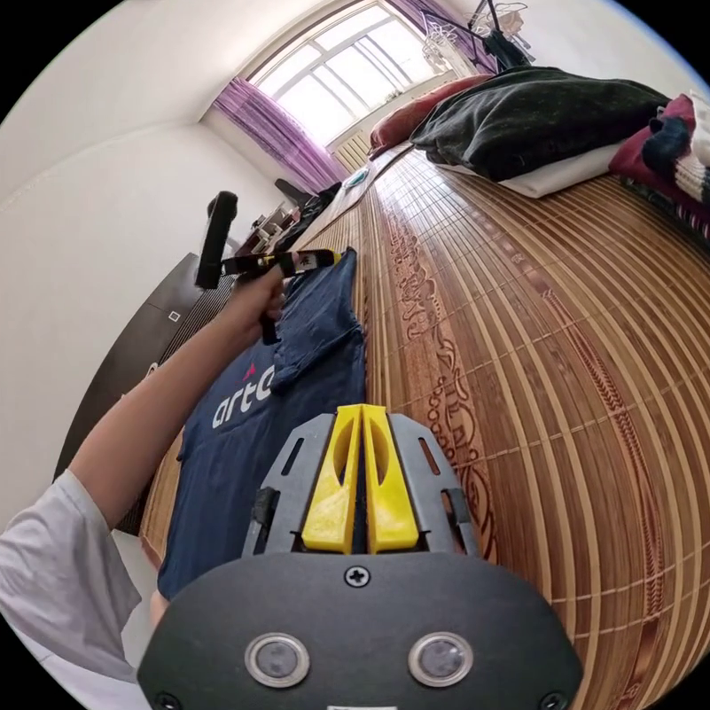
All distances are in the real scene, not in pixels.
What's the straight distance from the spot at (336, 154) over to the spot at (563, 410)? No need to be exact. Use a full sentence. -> The direct distance between the spot at (336, 154) and the spot at (563, 410) works out to 4.6 m.
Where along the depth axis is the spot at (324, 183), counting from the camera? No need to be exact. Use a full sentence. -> Along the camera's viewing axis, the spot at (324, 183) is 3.6 m out.
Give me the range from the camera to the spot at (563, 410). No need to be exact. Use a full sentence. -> The distance from the camera to the spot at (563, 410) is 0.1 m.
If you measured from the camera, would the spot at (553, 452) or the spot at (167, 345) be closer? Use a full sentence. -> In the depth comparison of the spot at (553, 452) and the spot at (167, 345), the closer one is the spot at (553, 452).
